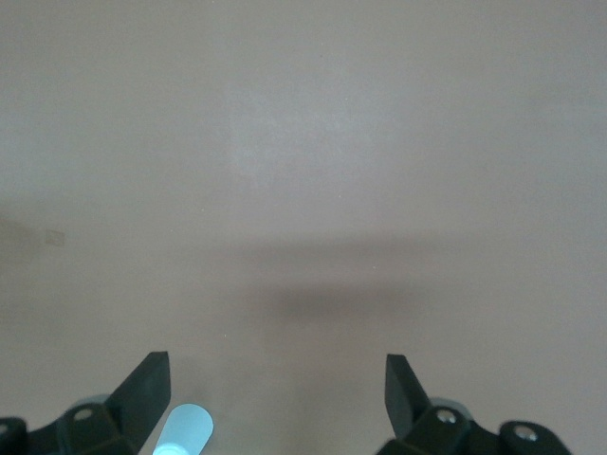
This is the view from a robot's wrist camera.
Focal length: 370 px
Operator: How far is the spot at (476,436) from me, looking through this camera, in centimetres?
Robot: 10.2 centimetres
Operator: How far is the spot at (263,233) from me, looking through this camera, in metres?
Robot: 0.553 metres
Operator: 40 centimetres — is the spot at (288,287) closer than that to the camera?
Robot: no
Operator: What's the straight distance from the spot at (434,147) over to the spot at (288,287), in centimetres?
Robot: 29.9 centimetres
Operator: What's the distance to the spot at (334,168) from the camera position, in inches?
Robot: 21.1 inches
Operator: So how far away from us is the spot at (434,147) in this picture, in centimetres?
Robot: 52.8 centimetres
